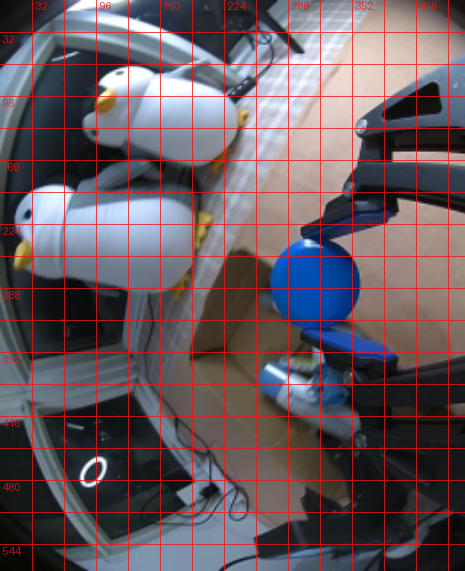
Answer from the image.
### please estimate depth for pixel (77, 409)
about 384 mm

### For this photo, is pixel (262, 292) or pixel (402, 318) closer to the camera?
pixel (402, 318)

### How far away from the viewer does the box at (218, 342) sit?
about 283 mm

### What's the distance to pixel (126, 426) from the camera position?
about 433 mm

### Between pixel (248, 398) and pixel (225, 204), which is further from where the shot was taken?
pixel (225, 204)

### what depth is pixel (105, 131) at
about 163 mm

